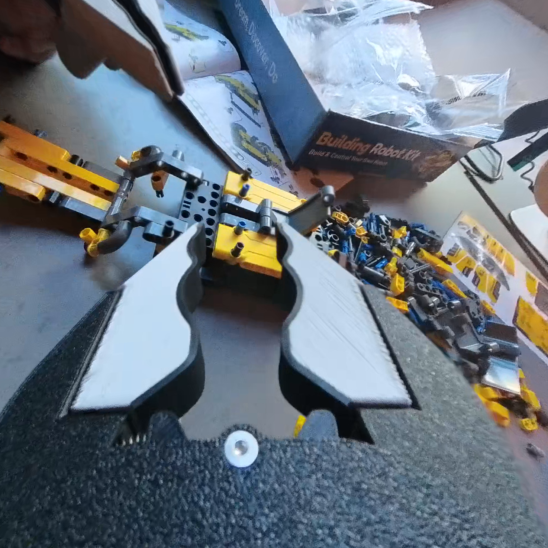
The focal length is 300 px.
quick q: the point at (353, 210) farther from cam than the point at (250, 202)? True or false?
True.

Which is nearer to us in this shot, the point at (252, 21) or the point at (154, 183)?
The point at (154, 183).

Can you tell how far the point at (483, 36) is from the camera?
0.453 meters.

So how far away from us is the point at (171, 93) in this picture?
0.167 meters.

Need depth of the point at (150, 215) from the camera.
0.152 meters.

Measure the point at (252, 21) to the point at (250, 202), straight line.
0.254 meters.

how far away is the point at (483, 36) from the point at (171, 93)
0.520 meters.

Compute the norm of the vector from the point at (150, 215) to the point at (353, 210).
0.207 meters.

